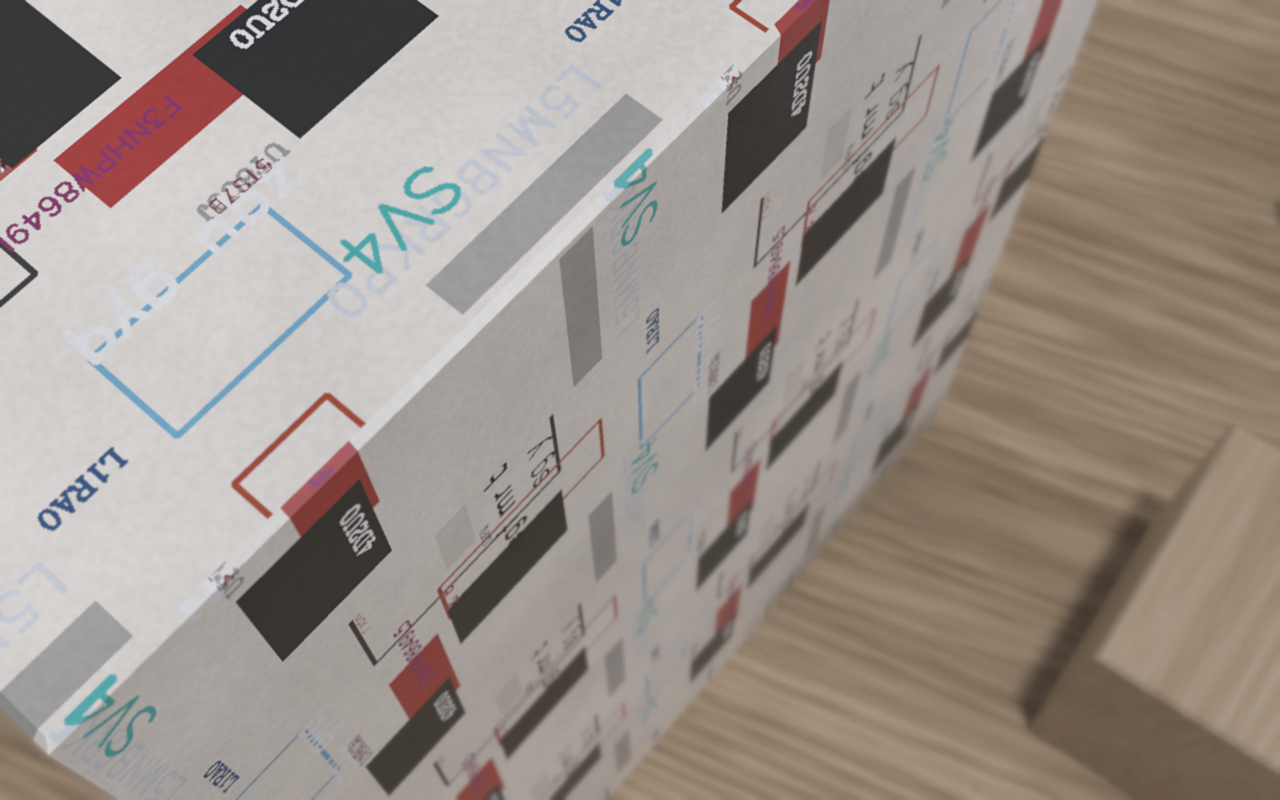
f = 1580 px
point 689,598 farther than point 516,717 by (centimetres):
4.4
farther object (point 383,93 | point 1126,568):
point 1126,568
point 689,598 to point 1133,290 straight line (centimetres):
16.4
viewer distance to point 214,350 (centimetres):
12.3
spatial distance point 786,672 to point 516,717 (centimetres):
12.6
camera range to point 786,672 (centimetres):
33.1
